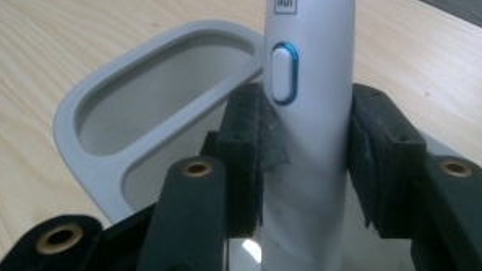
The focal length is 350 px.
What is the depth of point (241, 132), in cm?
7.6
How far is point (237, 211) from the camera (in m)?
0.073
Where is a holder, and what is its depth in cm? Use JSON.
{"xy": [132, 109], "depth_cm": 13.0}
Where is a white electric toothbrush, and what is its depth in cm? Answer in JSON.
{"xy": [310, 23], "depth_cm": 8.7}
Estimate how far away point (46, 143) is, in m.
0.231
